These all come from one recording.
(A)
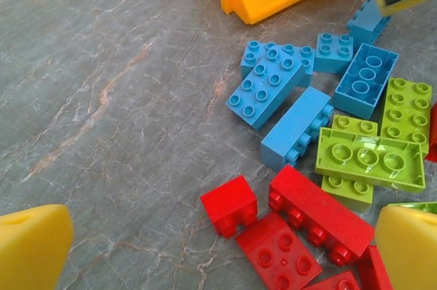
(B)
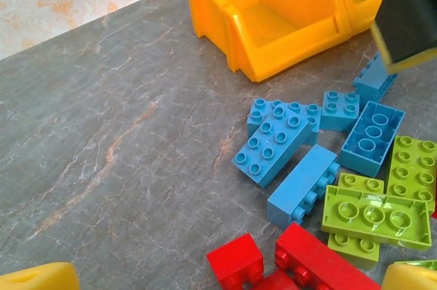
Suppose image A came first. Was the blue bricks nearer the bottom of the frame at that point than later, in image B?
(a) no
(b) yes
(a) no
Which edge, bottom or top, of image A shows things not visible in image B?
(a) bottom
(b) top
(a) bottom
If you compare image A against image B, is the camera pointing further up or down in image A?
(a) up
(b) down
(b) down
